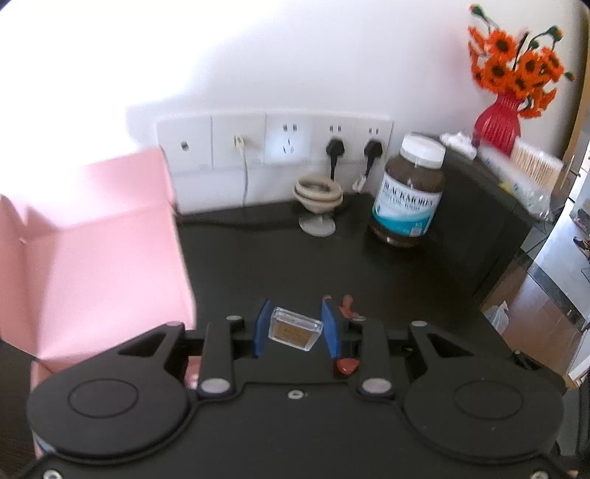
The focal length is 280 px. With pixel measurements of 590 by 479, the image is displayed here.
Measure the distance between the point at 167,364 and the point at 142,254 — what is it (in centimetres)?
17.0

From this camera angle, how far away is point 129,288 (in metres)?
0.197

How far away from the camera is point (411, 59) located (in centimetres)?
41.6

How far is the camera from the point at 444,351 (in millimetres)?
75

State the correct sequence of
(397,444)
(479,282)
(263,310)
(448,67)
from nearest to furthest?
1. (397,444)
2. (263,310)
3. (479,282)
4. (448,67)

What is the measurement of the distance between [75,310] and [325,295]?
0.903ft

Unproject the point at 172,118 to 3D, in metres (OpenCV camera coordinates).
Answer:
(-0.185, -0.181, 0.352)

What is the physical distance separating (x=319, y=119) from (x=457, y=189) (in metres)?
0.260

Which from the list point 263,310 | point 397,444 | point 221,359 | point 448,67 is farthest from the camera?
point 448,67

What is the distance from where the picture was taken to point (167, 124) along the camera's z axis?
1.160 feet

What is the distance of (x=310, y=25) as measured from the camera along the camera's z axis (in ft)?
1.093

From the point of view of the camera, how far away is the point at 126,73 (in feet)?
0.930

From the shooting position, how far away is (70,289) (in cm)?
17.7

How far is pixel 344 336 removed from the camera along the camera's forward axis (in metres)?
0.099

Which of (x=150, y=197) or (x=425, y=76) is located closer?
(x=150, y=197)

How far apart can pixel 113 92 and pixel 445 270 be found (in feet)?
1.895

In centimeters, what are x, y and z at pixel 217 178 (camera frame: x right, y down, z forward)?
(-13.1, -10.3, 43.9)

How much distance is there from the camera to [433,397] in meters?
0.050

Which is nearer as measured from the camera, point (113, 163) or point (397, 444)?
point (397, 444)

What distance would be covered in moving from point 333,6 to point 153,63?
0.291 metres

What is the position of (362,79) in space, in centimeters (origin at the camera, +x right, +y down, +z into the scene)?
(11.7, -28.6, 41.9)

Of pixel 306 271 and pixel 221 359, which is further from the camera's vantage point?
pixel 306 271

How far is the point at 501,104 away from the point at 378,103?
0.283 m
